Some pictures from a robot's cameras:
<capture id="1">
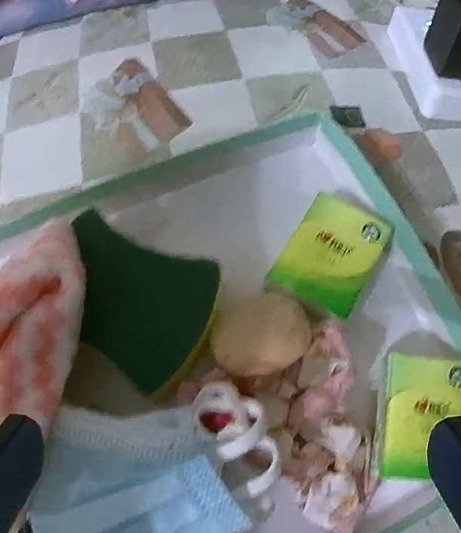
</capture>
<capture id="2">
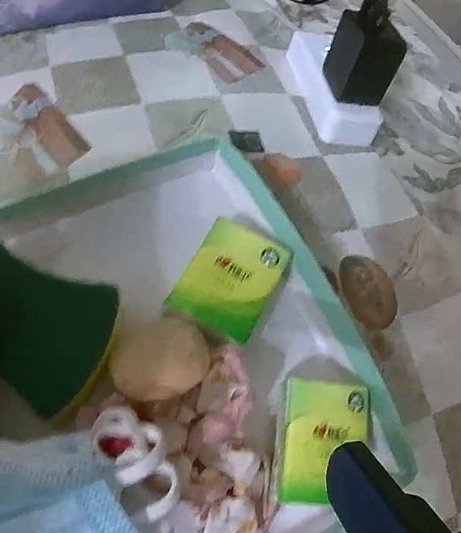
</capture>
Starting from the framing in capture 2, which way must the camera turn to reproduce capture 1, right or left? left
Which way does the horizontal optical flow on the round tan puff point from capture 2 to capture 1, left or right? right
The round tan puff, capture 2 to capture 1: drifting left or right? right
